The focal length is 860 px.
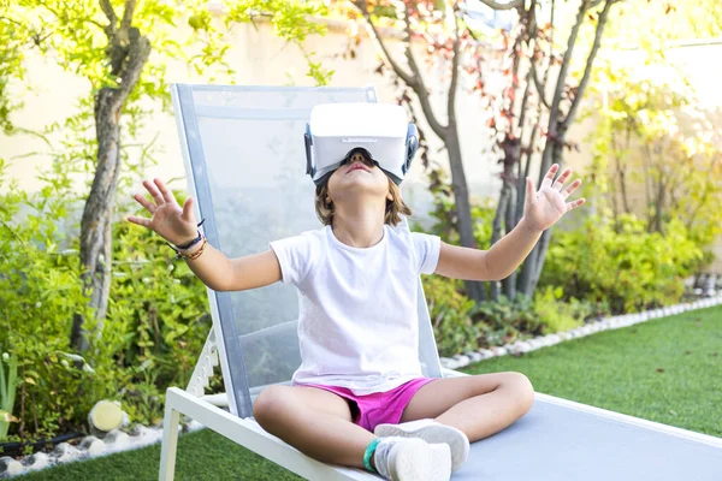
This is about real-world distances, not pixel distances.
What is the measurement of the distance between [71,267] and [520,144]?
10.8 feet

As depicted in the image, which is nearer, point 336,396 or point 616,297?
point 336,396

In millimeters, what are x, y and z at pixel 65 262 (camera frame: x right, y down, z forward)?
(-1425, 107, 4160)

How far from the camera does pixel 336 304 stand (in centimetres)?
238

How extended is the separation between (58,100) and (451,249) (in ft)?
9.57

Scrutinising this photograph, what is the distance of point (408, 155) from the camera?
2.55m

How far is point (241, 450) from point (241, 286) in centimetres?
150

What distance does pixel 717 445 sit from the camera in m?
2.16

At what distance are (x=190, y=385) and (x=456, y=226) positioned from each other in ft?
12.1

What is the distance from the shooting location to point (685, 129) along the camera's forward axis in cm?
823

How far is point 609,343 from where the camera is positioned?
5559 millimetres

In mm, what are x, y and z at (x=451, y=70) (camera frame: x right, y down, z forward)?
(607, -1138, 5766)

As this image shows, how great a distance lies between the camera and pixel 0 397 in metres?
3.38

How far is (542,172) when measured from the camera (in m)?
5.95

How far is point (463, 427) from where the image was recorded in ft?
7.06

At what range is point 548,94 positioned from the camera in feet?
26.1

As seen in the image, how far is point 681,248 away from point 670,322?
1382 mm

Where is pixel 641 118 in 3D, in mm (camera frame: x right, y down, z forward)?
(2448, -1064, 7516)

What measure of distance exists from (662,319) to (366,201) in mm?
4689

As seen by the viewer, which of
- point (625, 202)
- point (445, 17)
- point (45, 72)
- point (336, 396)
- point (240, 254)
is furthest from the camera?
point (625, 202)

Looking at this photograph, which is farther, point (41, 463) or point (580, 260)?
point (580, 260)

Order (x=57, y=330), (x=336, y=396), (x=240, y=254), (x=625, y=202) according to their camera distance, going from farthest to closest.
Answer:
(x=625, y=202) → (x=57, y=330) → (x=240, y=254) → (x=336, y=396)

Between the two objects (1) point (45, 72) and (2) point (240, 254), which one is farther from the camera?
(1) point (45, 72)
